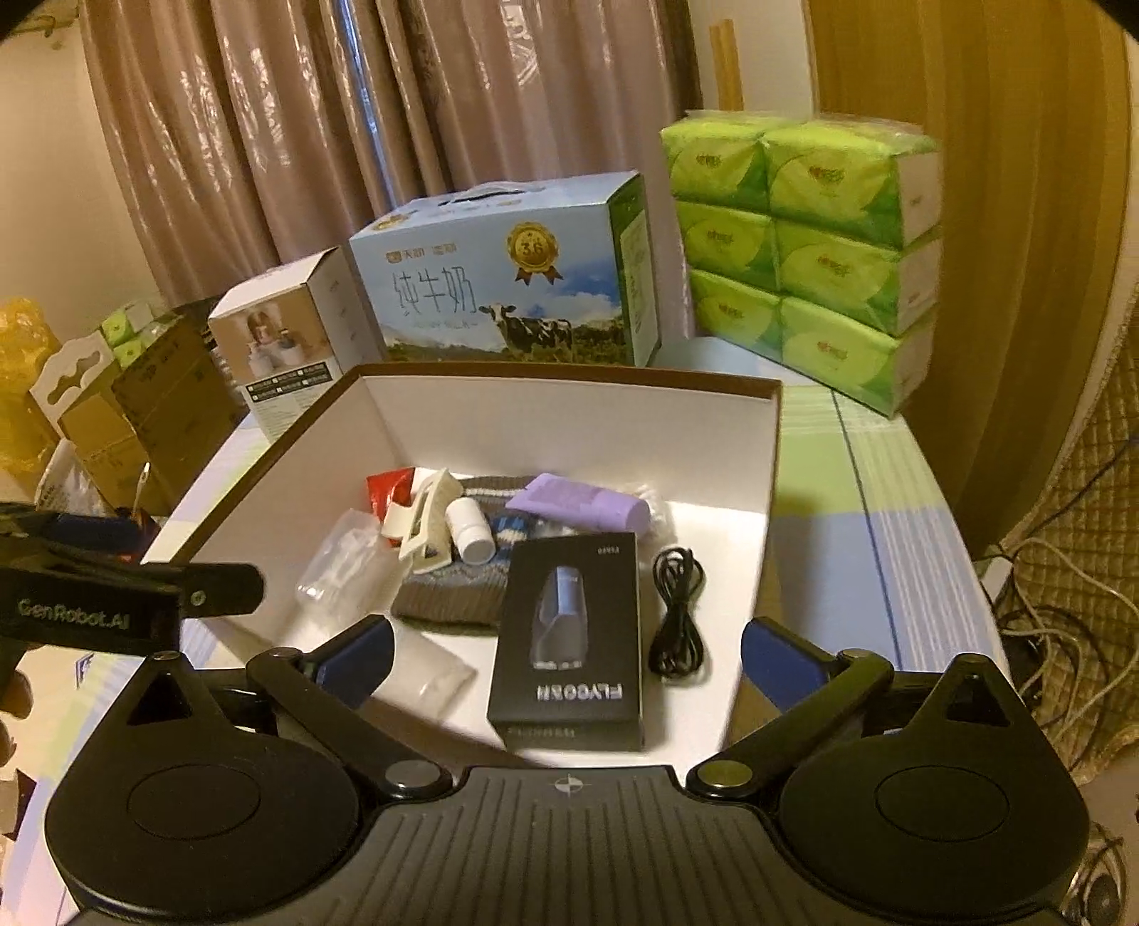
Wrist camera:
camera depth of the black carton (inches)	11.3
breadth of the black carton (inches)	3.1
